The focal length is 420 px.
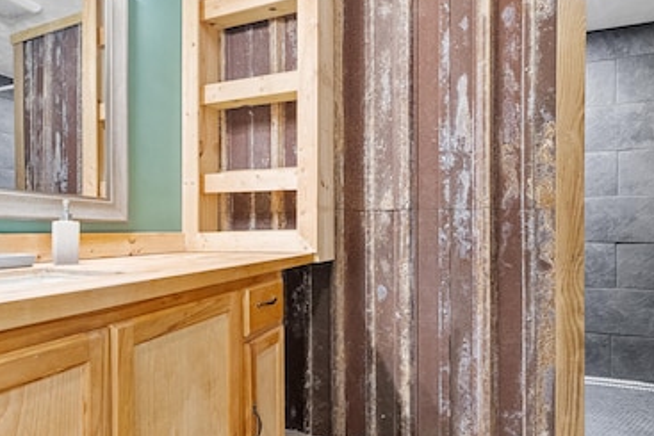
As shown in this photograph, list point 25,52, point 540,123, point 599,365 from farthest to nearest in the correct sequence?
point 599,365, point 540,123, point 25,52

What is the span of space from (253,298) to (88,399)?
2.01 ft

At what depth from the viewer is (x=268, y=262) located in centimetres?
133

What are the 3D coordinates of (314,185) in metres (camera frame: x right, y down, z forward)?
(-0.07, -0.13, 1.76)

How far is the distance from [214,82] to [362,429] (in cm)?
179

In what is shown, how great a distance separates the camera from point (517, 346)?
68.2 inches

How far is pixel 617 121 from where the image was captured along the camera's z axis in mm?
2947

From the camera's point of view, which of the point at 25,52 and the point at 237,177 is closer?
the point at 25,52

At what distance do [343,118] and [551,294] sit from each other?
1131 mm

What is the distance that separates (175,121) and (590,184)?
2.62 metres

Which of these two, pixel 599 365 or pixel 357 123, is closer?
pixel 357 123

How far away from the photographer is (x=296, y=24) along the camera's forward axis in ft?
6.49

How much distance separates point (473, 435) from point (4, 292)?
5.76 feet

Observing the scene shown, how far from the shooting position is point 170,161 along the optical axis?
1860 millimetres

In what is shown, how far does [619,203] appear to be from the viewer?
9.53 ft

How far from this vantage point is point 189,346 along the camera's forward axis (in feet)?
3.23

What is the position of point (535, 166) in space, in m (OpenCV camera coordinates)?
(0.80, -0.20, 1.74)

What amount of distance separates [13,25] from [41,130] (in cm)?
31

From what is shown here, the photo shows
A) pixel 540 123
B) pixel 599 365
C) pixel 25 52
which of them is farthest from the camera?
pixel 599 365

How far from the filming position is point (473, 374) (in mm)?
1760

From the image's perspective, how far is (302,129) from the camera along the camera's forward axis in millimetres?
1783

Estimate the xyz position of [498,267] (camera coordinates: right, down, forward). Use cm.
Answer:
(68, 21, 177)

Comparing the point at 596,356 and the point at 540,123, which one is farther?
the point at 596,356
